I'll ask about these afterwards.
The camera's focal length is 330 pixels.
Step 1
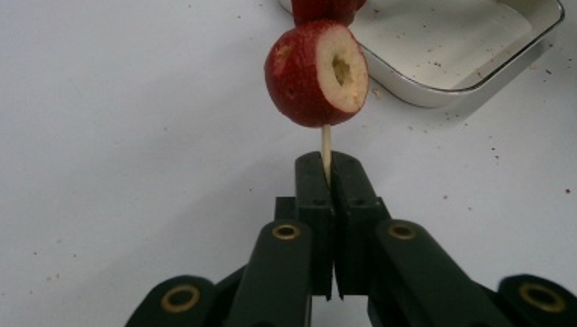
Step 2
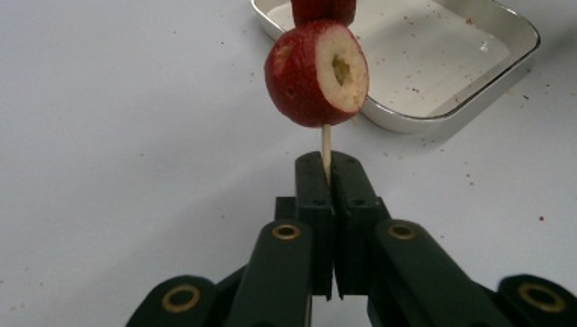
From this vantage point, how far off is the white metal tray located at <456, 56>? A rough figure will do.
~21 cm.
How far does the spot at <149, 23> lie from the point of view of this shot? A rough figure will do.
~21 cm.
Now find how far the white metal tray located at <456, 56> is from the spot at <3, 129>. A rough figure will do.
~26 cm.
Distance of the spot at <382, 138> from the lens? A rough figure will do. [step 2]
~17 cm.
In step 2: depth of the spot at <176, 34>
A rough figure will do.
~21 cm.
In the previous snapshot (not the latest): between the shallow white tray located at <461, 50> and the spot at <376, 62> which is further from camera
The shallow white tray located at <461, 50>.
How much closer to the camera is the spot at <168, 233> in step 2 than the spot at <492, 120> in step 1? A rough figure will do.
4 cm.
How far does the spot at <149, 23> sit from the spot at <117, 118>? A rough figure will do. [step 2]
~8 cm.
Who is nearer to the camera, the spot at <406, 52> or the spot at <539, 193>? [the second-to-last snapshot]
The spot at <539, 193>.
